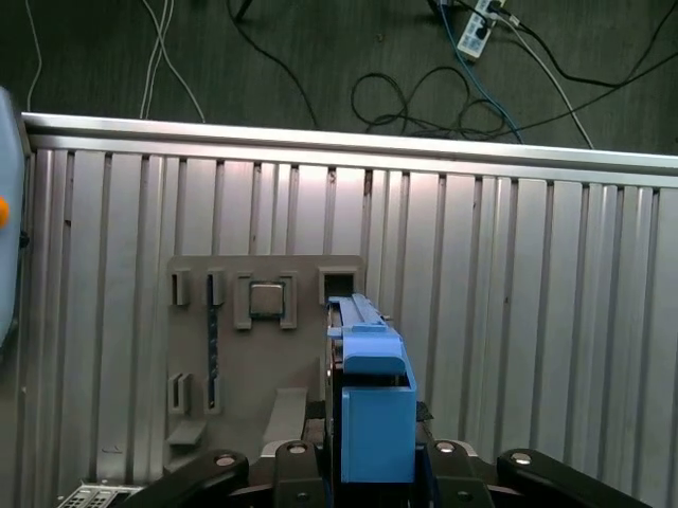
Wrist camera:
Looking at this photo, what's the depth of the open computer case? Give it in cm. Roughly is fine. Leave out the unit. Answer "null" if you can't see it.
null

Give the pixel coordinates of the grey parts tray. Answer "null" if you can't see it.
<265, 360>

